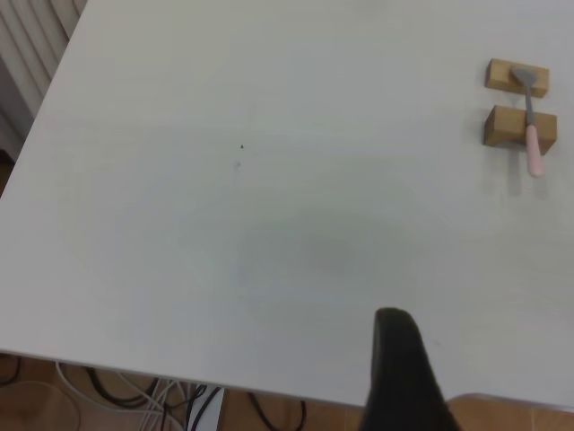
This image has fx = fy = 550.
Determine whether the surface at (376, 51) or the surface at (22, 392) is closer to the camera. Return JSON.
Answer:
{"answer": "surface at (376, 51)"}
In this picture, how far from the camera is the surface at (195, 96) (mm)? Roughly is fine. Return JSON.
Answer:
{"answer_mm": 592}
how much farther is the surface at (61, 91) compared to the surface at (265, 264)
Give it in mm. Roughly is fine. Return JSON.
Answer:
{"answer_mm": 88}
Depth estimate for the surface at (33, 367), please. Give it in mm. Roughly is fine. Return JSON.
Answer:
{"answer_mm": 1417}
